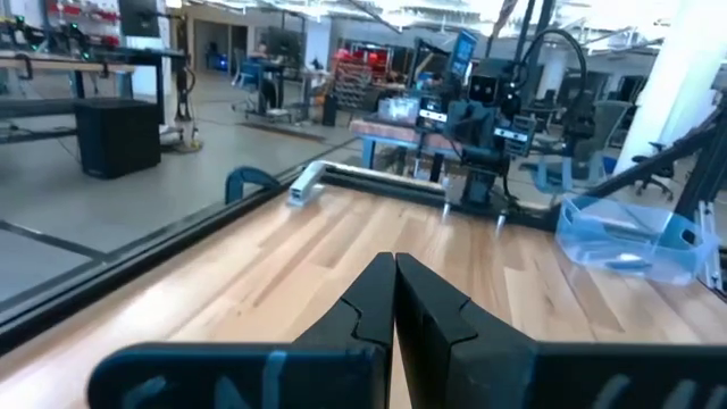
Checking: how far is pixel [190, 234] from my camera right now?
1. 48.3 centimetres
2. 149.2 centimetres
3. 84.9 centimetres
1
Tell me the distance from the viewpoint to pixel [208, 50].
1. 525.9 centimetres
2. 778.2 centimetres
1
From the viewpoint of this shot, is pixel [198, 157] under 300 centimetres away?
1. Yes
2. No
2
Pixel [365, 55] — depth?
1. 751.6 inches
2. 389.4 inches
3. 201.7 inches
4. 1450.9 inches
3
